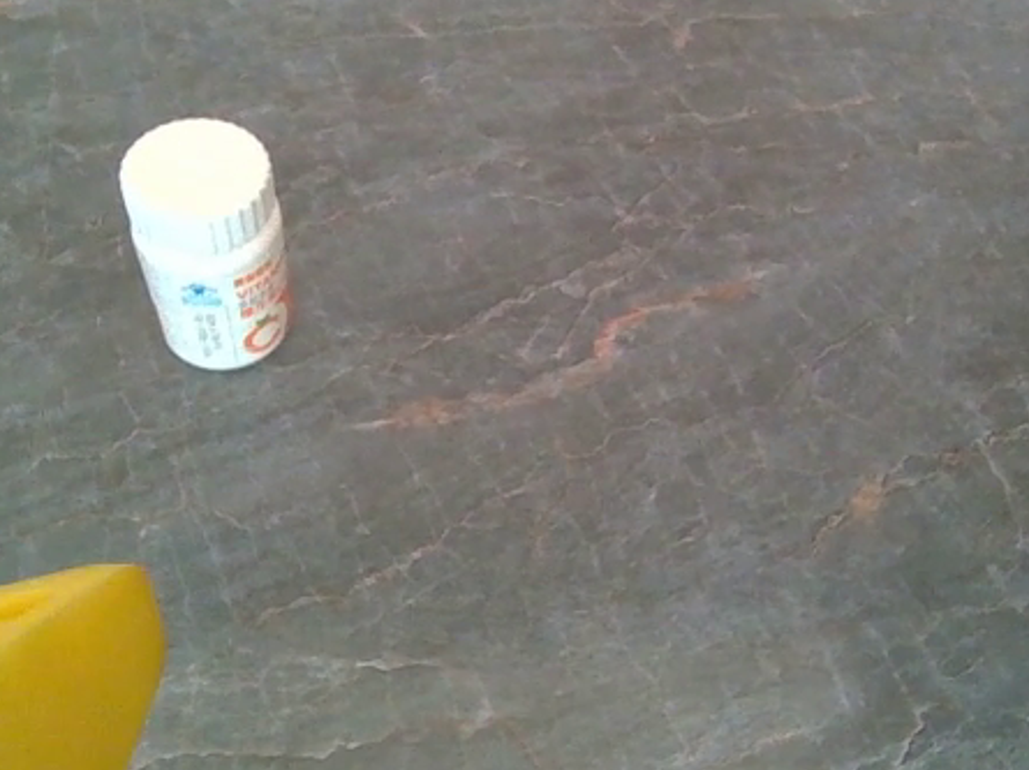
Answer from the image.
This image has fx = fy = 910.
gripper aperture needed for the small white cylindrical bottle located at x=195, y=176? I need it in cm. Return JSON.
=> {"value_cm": 4.2}
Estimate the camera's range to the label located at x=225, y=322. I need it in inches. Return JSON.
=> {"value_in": 11.5}
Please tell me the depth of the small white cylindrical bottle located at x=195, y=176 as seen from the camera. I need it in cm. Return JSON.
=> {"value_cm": 26.1}
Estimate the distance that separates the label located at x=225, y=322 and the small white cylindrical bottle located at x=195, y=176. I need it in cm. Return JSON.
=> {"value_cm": 5.4}
